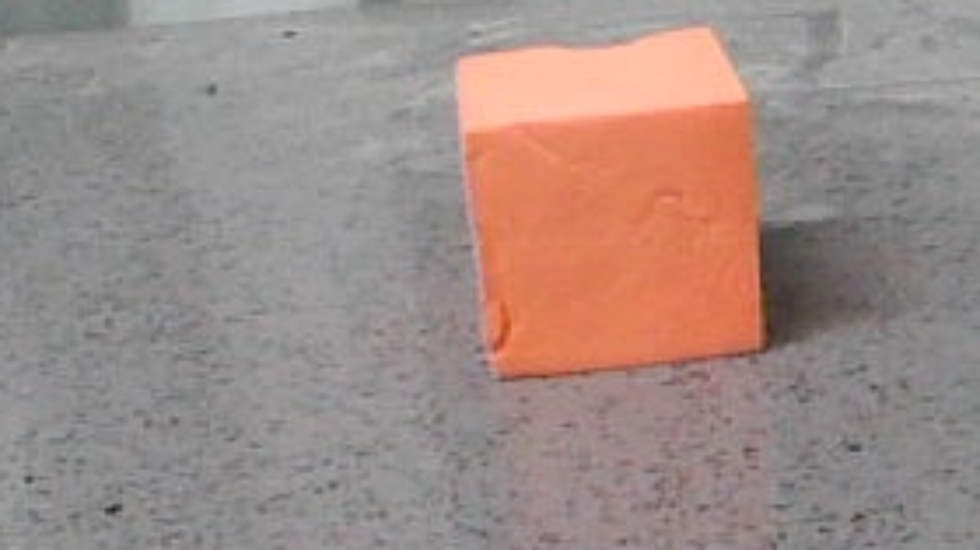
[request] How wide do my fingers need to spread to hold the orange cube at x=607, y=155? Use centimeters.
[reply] 6.0 cm
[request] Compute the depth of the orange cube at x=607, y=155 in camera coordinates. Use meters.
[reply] 0.352 m
